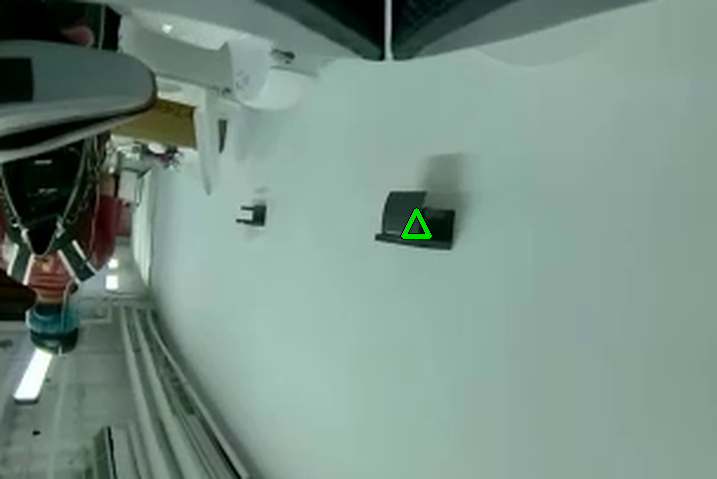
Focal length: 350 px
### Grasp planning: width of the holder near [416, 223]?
12.8 centimeters

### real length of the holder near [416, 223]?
18.1 centimeters

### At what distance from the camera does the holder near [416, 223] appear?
79.7 centimeters

